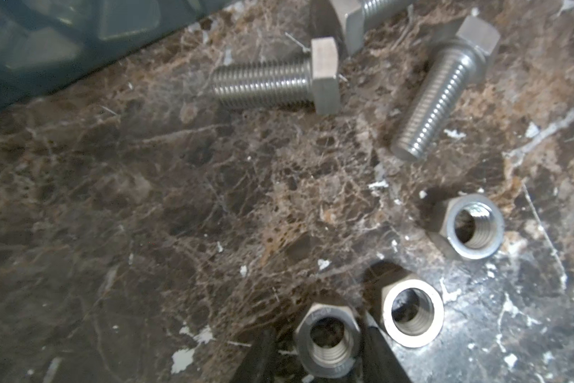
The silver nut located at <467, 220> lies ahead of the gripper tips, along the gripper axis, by 2.9 cm.
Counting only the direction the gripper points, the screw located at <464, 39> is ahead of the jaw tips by 4.1 cm.
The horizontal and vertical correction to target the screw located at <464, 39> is 5.3 cm to the right and 9.9 cm up.
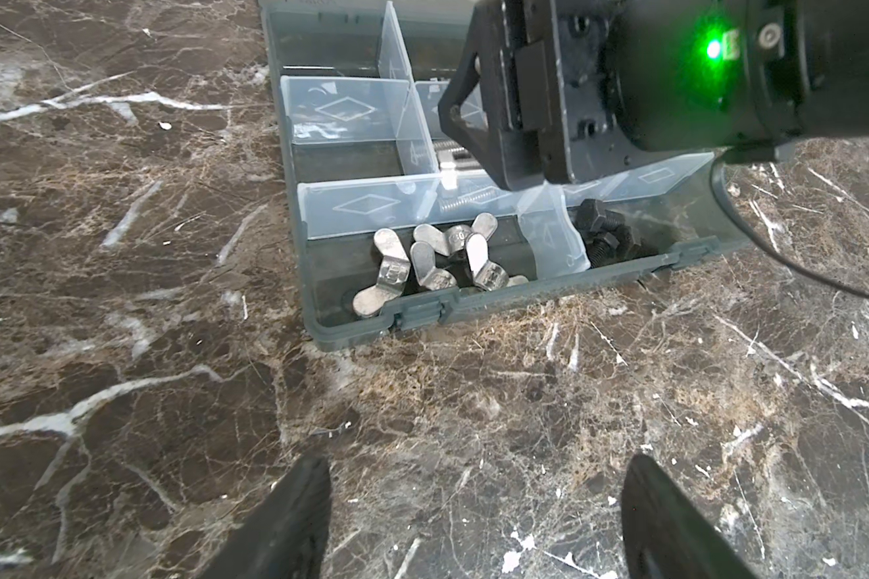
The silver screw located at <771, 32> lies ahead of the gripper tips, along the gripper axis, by 6.2 cm.
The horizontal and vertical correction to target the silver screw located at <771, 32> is 7.7 cm to the right and 7.9 cm up.
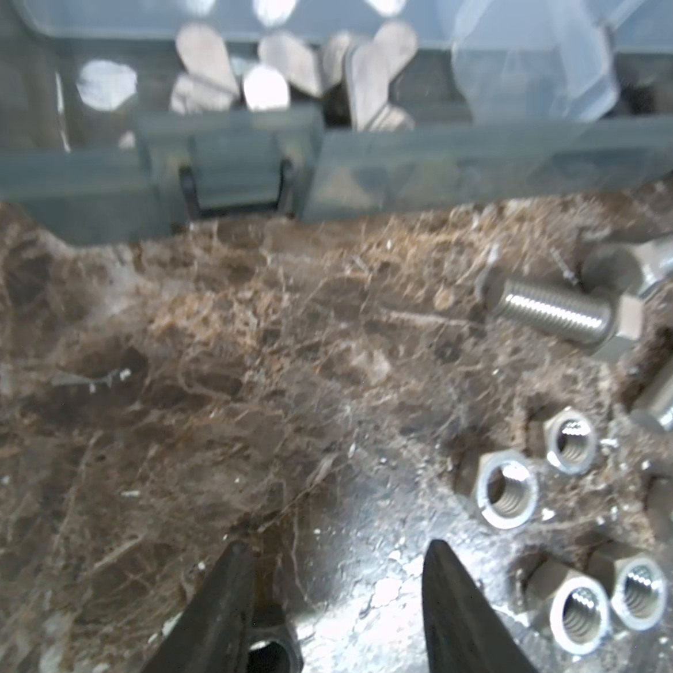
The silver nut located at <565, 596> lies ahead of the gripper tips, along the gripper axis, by 1.8 cm.
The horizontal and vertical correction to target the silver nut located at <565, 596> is 7.7 cm to the right and 4.1 cm down.
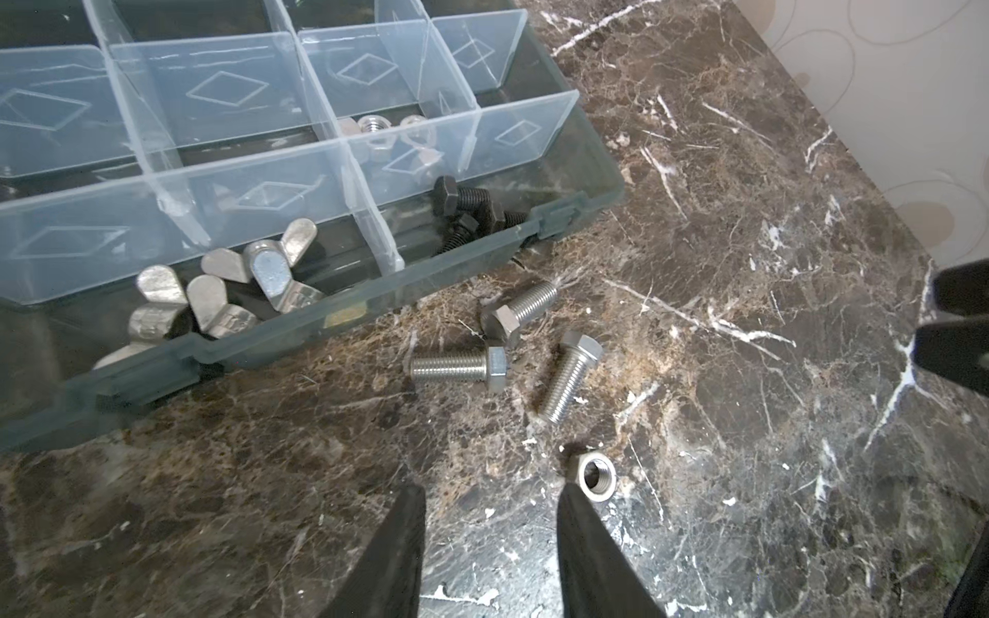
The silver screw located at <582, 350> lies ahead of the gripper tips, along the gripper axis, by 10.4 cm.
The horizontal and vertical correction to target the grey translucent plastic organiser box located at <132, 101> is 14.8 cm to the left and 9.4 cm up.
